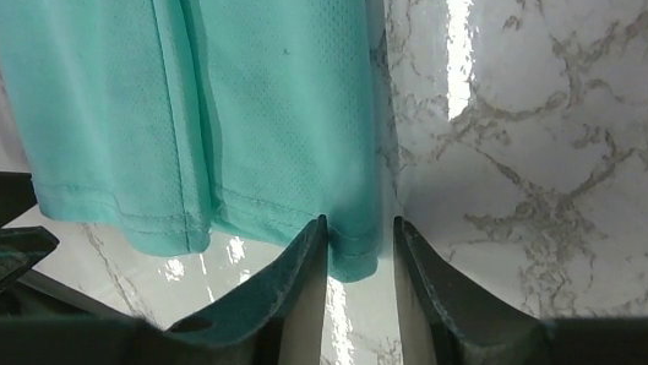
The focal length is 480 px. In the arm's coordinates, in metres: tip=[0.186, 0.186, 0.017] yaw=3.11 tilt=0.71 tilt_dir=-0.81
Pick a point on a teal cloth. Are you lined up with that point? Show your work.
Teal cloth: at (177, 16)
Where the gripper would land, going straight down: (360, 231)
Offset right in the image ≈ -0.066 m
Offset up in the image ≈ 0.062 m
Image right, in the arm's axes = (cos(yaw), sin(yaw)) = (cos(3.11), sin(3.11)) = (-1.000, 0.032)
Image up, in the arm's axes = (-sin(yaw), cos(yaw)) = (-0.032, -1.000)
Move = offset right · image right + offset up · image up = -0.066 · (-1.000, 0.032) + 0.062 · (-0.032, -1.000) = (0.064, -0.064) m
Goal = tip + move = (0.186, 0.186) + (0.064, -0.064) = (0.250, 0.122) m
Length of the move = √(0.064² + (-0.064)²) = 0.091 m
Lined up (within 0.02 m)? 0.091 ≥ 0.02, so no
